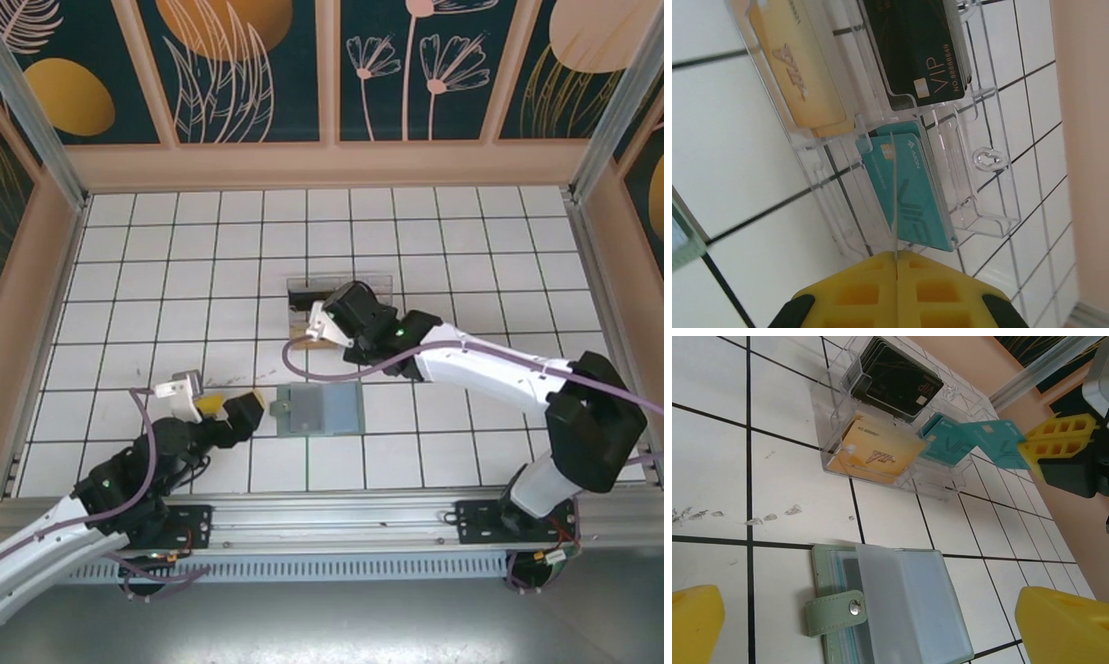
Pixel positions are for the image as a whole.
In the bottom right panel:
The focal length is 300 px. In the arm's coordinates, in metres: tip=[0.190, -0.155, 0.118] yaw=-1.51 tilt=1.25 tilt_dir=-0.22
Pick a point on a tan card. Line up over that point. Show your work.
Tan card: pixel (875, 452)
Going straight down, the gripper lands at: (737, 655)
Offset right in the image ≈ 0.072 m
Offset up in the image ≈ 0.180 m
Image right, in the arm's axes = (cos(yaw), sin(yaw)) = (cos(-1.51), sin(-1.51)) = (0.061, -0.998)
Image up, in the arm's axes = (-sin(yaw), cos(yaw)) = (0.998, 0.061)
Move = offset right · image right + offset up · image up = 0.072 · (0.061, -0.998) + 0.180 · (0.998, 0.061) = (0.184, -0.061) m
Target = tip + move = (0.190, -0.155) + (0.184, -0.061) = (0.374, -0.216) m
Length of the move = √(0.184² + (-0.061)²) = 0.194 m
Lined up to begin with (within 0.02 m)? 0.194 ≥ 0.02, so no
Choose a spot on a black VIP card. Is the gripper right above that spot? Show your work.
Black VIP card: pixel (893, 380)
Going straight down, the gripper lands at: (737, 655)
Offset right in the image ≈ 0.053 m
Offset up in the image ≈ 0.223 m
Image right, in the arm's axes = (cos(yaw), sin(yaw)) = (cos(-1.51), sin(-1.51)) = (0.061, -0.998)
Image up, in the arm's axes = (-sin(yaw), cos(yaw)) = (0.998, 0.061)
Move = offset right · image right + offset up · image up = 0.053 · (0.061, -0.998) + 0.223 · (0.998, 0.061) = (0.226, -0.039) m
Target = tip + move = (0.190, -0.155) + (0.226, -0.039) = (0.416, -0.194) m
Length of the move = √(0.226² + (-0.039)²) = 0.229 m
Lined up (within 0.02 m)? 0.229 ≥ 0.02, so no
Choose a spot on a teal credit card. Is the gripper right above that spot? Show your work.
Teal credit card: pixel (997, 436)
Going straight down, the gripper lands at: (737, 655)
Offset right in the image ≈ 0.152 m
Offset up in the image ≈ 0.185 m
Image right, in the arm's axes = (cos(yaw), sin(yaw)) = (cos(-1.51), sin(-1.51)) = (0.061, -0.998)
Image up, in the arm's axes = (-sin(yaw), cos(yaw)) = (0.998, 0.061)
Move = offset right · image right + offset up · image up = 0.152 · (0.061, -0.998) + 0.185 · (0.998, 0.061) = (0.194, -0.140) m
Target = tip + move = (0.190, -0.155) + (0.194, -0.140) = (0.384, -0.295) m
Length of the move = √(0.194² + (-0.140)²) = 0.239 m
Lined up (within 0.02 m)? 0.239 ≥ 0.02, so no
